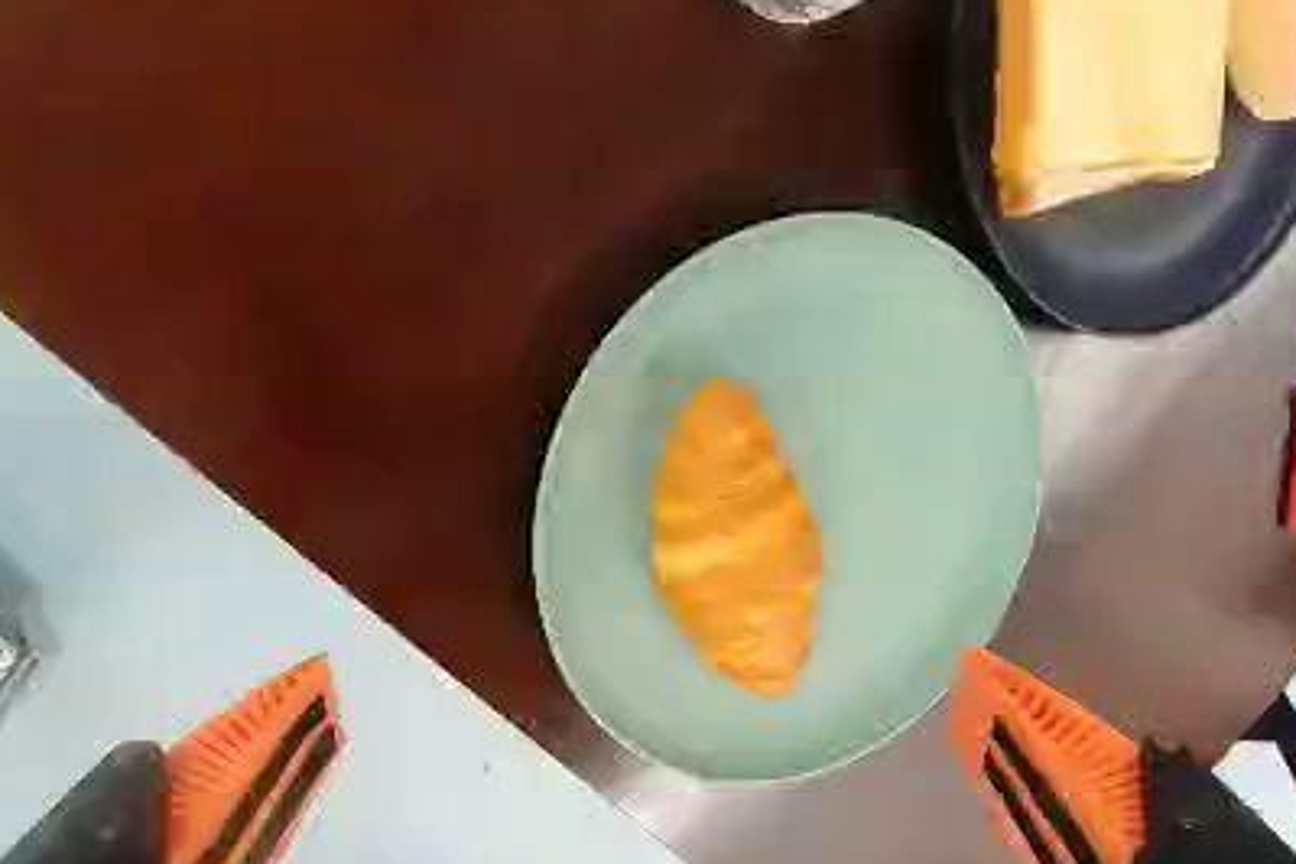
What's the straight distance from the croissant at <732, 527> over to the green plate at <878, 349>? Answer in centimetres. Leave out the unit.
10.9
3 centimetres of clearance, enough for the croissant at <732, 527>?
nope
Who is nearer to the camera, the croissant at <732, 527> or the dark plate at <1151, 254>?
croissant
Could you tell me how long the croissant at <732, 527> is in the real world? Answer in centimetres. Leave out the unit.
12.2
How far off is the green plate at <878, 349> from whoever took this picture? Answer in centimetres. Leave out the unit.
33.8
